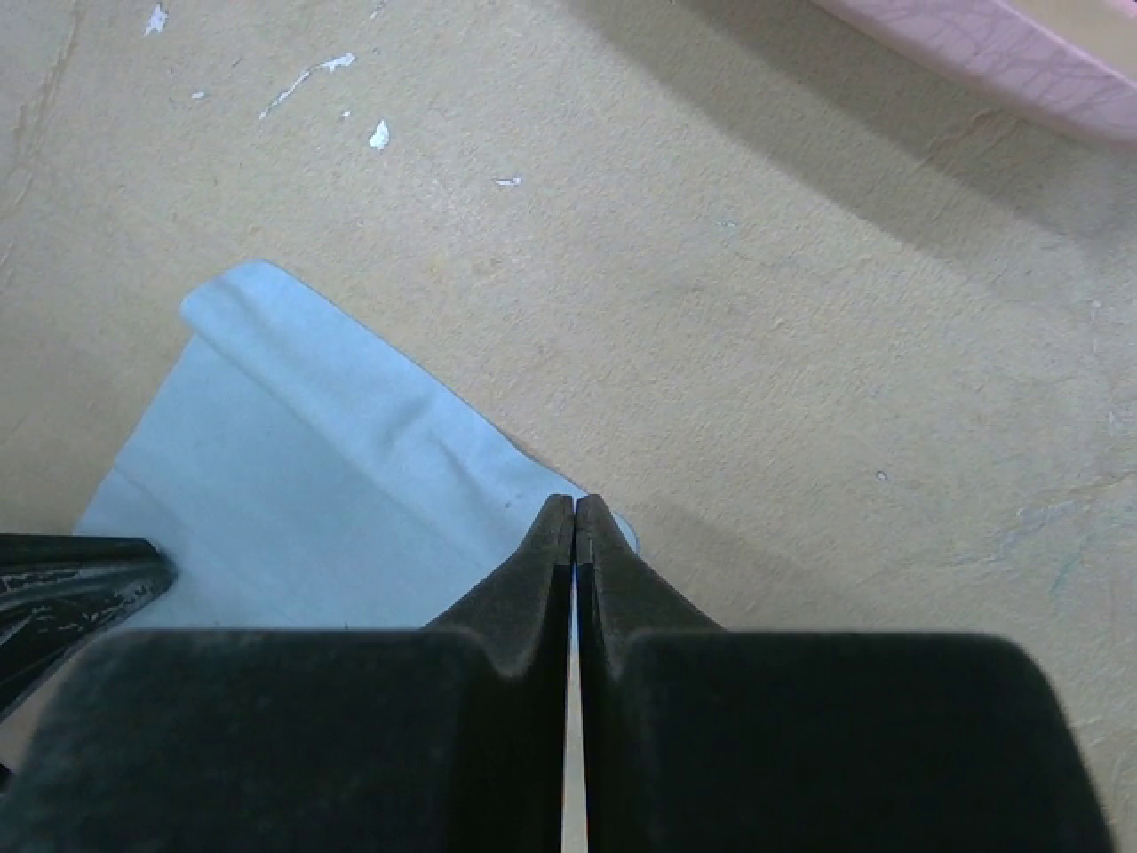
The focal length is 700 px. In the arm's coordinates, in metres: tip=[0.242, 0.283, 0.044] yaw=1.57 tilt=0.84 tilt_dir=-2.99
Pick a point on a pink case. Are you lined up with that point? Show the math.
Pink case: at (988, 45)
Where the gripper would land if it went straight down: (596, 489)
Offset right in the image ≈ 0.073 m
Offset up in the image ≈ 0.081 m
Image right, in the arm's axes = (cos(yaw), sin(yaw)) = (cos(1.57), sin(1.57)) = (0.001, 1.000)
Image up, in the arm's axes = (-sin(yaw), cos(yaw)) = (-1.000, 0.001)
Move = offset right × image right + offset up × image up = 0.073 × (0.001, 1.000) + 0.081 × (-1.000, 0.001) = (-0.081, 0.073) m
Target = tip + move = (0.242, 0.283) + (-0.081, 0.073) = (0.161, 0.356) m
Length of the move = √((-0.081)² + 0.073²) = 0.109 m
Lined up (within 0.02 m)? 0.109 ≥ 0.02, so no
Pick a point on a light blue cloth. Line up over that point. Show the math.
Light blue cloth: at (317, 487)
Where the gripper would land if it went straight down: (596, 489)
Offset right in the image ≈ -0.079 m
Offset up in the image ≈ -0.001 m
Image right, in the arm's axes = (cos(yaw), sin(yaw)) = (cos(1.57), sin(1.57)) = (0.001, 1.000)
Image up, in the arm's axes = (-sin(yaw), cos(yaw)) = (-1.000, 0.001)
Move = offset right × image right + offset up × image up = -0.079 × (0.001, 1.000) + (-0.001) × (-1.000, 0.001) = (0.001, -0.079) m
Target = tip + move = (0.242, 0.283) + (0.001, -0.079) = (0.243, 0.204) m
Length of the move = √(0.001² + (-0.079)²) = 0.079 m
Lined up already (within 0.02 m)? 0.079 ≥ 0.02, so no
